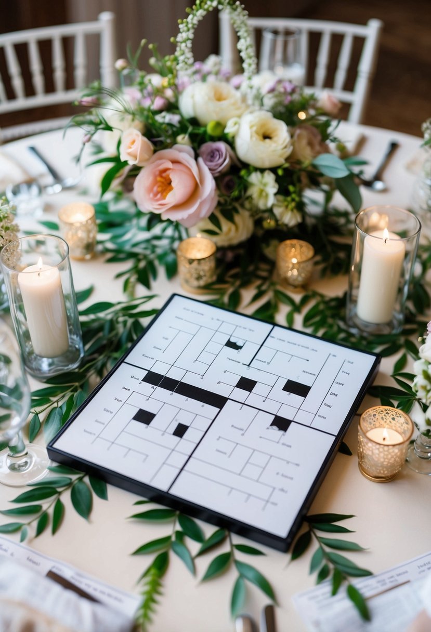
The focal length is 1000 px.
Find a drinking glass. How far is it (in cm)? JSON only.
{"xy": [283, 54], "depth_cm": 196.6}
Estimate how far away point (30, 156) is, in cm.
153.1
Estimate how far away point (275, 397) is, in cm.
110.5
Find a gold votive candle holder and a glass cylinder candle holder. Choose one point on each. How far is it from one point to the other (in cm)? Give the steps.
Gold votive candle holder: pixel (383, 442), depth ≈ 104.4 cm
Glass cylinder candle holder: pixel (381, 269), depth ≈ 119.3 cm
Difference in the image plane ≈ 19.0 cm
Depth difference = 119.3 - 104.4 = 14.9 cm
Total distance = √(difference in the image plane² + depth difference²) = √(19.0² + 14.9²) = 24.1 cm
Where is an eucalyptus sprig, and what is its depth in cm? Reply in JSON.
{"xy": [332, 558], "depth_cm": 99.4}
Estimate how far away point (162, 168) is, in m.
1.224
